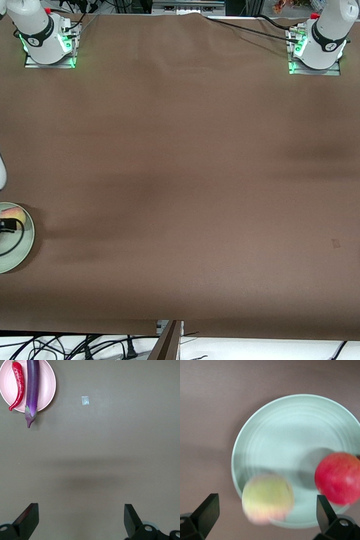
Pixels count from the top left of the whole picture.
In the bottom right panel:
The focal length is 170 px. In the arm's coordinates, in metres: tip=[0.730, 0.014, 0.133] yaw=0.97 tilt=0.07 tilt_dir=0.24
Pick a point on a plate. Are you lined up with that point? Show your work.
Plate: at (301, 429)
Going straight down, the gripper lands at: (269, 460)
Offset right in the image: about 0.055 m
Offset up in the image: about 0.054 m
Image right, in the arm's axes = (cos(yaw), sin(yaw)) = (cos(0.97), sin(0.97)) = (0.565, 0.825)
Image up, in the arm's axes = (-sin(yaw), cos(yaw)) = (-0.825, 0.565)
Move = offset right * image right + offset up * image up = 0.055 * (0.565, 0.825) + 0.054 * (-0.825, 0.565) = (-0.013, 0.076) m
New position = tip + move = (0.730, 0.014) + (-0.013, 0.076) = (0.717, 0.090) m
Length of the move = sqrt((-0.013)^2 + 0.076^2) = 0.077 m
Lined up (within 0.02 m)? 0.077 >= 0.02, so no
